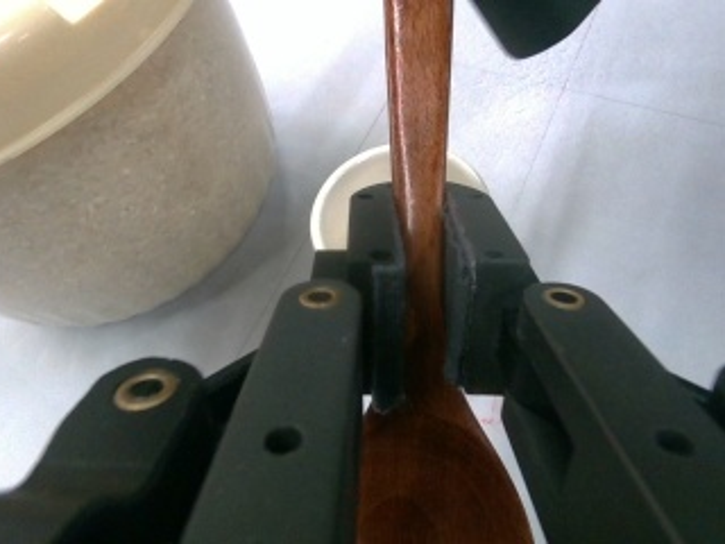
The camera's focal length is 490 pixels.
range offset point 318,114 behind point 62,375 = 4.9 centimeters
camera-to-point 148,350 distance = 24.2 centimeters
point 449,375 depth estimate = 9.7 centimeters
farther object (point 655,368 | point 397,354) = point 397,354
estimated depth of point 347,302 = 8.0 centimeters
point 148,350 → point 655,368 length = 22.9 centimeters
